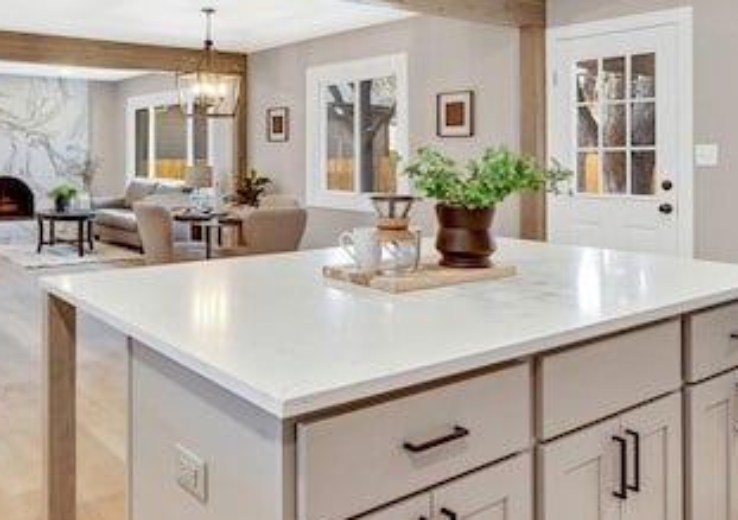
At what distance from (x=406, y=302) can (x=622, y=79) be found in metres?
3.40

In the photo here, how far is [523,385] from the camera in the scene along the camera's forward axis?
153 centimetres

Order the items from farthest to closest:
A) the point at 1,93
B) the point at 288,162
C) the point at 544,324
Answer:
the point at 1,93 → the point at 288,162 → the point at 544,324

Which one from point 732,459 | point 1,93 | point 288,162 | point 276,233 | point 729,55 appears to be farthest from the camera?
point 1,93

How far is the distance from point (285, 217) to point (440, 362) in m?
4.77

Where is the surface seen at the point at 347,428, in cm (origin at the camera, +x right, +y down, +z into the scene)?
(-4, 27, 123)

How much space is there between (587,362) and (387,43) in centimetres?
495

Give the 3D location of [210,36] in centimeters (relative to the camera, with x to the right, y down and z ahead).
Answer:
(-148, -207, 637)

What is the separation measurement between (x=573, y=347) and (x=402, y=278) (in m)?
0.49

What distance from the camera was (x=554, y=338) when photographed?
1.54m

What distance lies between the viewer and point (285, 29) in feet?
21.0

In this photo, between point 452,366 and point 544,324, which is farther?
point 544,324

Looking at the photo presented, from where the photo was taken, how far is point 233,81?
19.7 ft

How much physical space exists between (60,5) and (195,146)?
3.87 meters

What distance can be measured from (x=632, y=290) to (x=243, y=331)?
108cm

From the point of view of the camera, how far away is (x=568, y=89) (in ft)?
16.0

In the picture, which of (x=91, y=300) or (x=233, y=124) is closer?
(x=91, y=300)

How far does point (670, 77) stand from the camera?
436 cm

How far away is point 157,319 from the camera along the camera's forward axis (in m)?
1.54

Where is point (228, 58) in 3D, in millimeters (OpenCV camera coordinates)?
(-1558, -2234, 7647)

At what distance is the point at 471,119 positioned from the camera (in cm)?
550

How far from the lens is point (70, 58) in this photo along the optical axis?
6.68 meters
